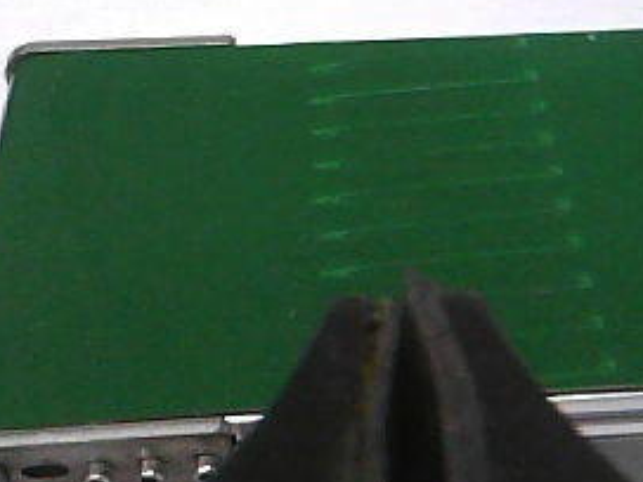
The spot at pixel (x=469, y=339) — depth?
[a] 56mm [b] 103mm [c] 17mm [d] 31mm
[b]

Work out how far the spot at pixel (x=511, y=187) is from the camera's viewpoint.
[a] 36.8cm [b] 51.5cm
[a]

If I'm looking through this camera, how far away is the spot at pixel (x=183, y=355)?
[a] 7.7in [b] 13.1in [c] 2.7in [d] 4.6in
[b]

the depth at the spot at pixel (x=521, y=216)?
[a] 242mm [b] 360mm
[b]

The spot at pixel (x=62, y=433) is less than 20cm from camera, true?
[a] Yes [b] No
[b]

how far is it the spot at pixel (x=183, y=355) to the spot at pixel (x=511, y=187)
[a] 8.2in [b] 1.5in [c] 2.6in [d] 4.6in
[d]

